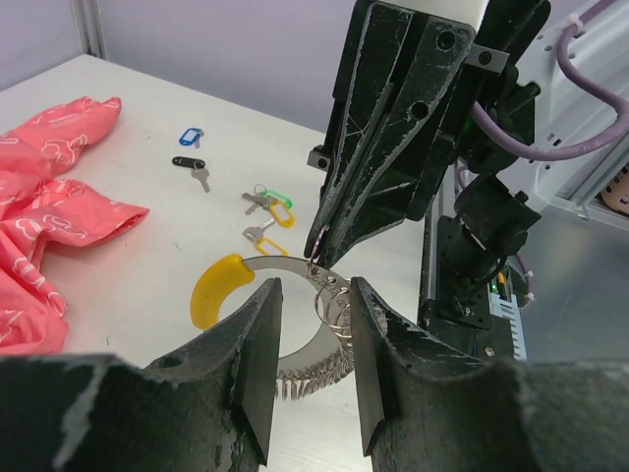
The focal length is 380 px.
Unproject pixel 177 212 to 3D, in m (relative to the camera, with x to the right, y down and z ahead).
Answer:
(-0.188, -0.029, 0.503)

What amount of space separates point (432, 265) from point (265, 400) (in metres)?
0.463

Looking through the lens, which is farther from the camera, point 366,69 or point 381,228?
point 381,228

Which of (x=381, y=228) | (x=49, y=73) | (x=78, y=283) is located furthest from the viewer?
(x=49, y=73)

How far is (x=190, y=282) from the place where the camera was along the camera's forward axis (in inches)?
17.09

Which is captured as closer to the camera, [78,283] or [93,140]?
[78,283]

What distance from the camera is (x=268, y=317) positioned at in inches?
4.21

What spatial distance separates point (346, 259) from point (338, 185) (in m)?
0.354

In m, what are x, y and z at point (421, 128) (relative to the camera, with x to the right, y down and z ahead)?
(0.050, -0.053, 0.190)

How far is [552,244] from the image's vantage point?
2.104 feet

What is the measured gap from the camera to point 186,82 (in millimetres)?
786

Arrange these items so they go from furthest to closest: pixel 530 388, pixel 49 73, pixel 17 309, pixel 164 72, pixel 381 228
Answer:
pixel 164 72
pixel 49 73
pixel 17 309
pixel 381 228
pixel 530 388

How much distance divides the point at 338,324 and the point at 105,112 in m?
0.539

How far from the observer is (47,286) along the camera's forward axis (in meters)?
0.332

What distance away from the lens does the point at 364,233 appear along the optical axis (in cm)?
19.2

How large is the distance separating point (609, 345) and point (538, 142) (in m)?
0.311

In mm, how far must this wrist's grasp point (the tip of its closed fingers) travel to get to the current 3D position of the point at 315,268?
13

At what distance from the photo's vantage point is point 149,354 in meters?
0.368

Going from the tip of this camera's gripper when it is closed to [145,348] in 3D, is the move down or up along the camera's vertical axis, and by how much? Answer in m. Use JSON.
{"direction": "down", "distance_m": 0.091}

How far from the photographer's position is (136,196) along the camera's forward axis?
1.660ft

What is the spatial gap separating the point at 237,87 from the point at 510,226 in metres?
0.587

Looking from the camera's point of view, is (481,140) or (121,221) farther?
(121,221)

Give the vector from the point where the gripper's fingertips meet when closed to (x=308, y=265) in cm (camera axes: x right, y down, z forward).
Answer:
(-0.3, -0.6, 1.2)

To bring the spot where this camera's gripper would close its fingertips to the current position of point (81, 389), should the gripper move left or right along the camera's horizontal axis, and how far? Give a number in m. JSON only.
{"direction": "left", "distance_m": 0.018}

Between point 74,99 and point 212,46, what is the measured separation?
0.862ft

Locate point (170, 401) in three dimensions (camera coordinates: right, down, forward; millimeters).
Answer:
(-17, 19, 44)

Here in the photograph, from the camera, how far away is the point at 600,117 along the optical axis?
1.201 ft
